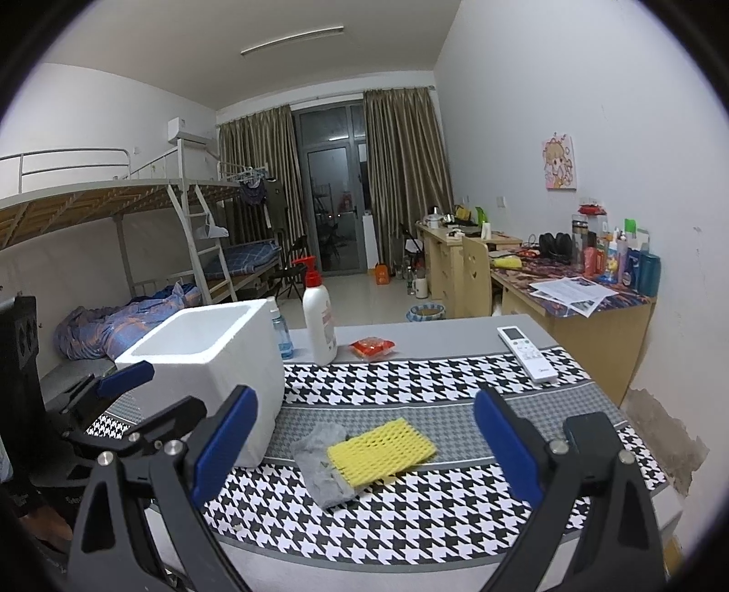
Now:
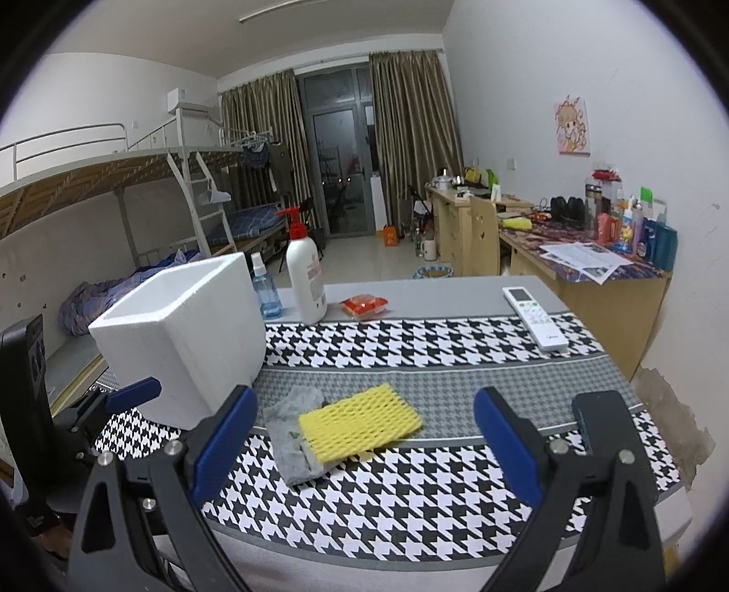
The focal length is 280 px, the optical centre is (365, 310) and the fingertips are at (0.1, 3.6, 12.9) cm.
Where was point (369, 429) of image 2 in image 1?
[391, 456]
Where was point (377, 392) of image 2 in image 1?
[394, 425]
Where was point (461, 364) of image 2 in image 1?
[464, 398]
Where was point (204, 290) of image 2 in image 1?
[239, 335]
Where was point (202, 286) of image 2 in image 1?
[237, 332]
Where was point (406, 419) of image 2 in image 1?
[421, 447]
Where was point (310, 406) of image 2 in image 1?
[334, 439]
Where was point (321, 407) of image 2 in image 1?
[346, 440]
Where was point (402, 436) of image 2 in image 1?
[419, 461]
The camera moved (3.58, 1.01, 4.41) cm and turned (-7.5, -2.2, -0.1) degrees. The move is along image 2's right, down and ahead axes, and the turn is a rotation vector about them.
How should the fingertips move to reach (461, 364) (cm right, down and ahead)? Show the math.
Match in image 1: (464, 398)
Lens distortion: too large to triangulate
Depth: about 34.5 cm
Right of the camera: about 12.5 cm
Down from the camera: about 7.0 cm
Offset = (right, down, depth) - fingertips = (12.5, 7.0, 34.5) - (0.1, 3.6, 12.9) = (12.4, 3.4, 21.6) cm
If I closed now, would that point be between the fingertips? no
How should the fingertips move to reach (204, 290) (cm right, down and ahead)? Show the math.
Match in image 1: (239, 335)
Lens distortion: too large to triangulate
Depth: about 25.6 cm
Right of the camera: about -16.6 cm
Down from the camera: about -2.0 cm
Offset = (right, down, depth) - fingertips = (-16.6, -2.0, 25.6) - (0.1, 3.6, 12.9) = (-16.7, -5.6, 12.7) cm
If I closed now, would that point be between the fingertips? no
